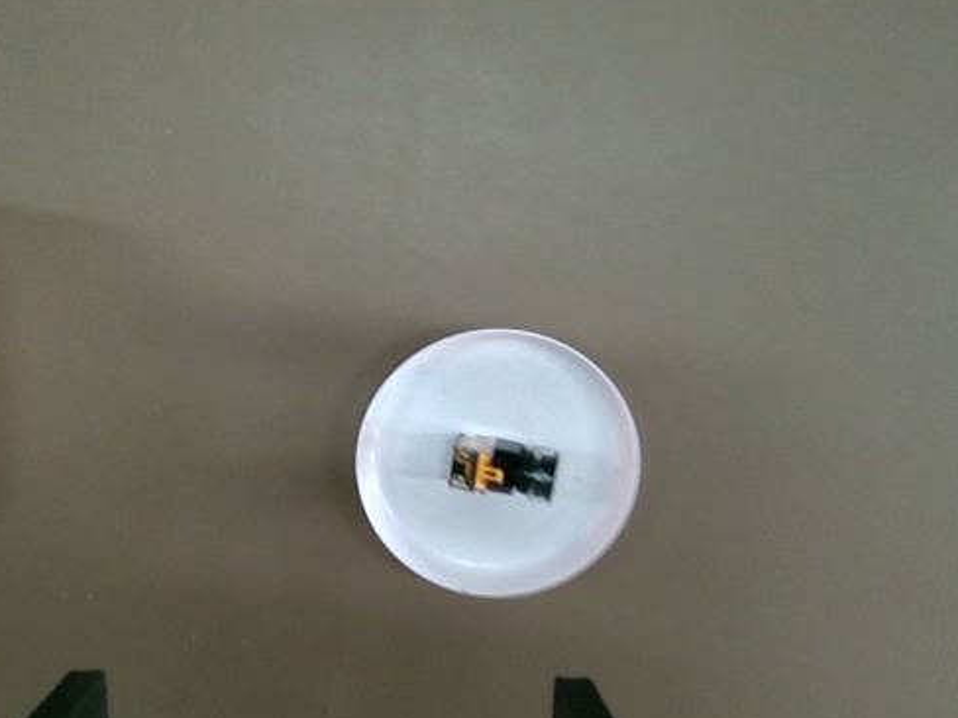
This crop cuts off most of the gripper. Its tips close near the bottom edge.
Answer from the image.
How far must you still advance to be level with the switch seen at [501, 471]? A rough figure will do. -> About 32 cm.
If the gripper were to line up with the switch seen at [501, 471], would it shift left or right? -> It's right for the switch seen at [501, 471].
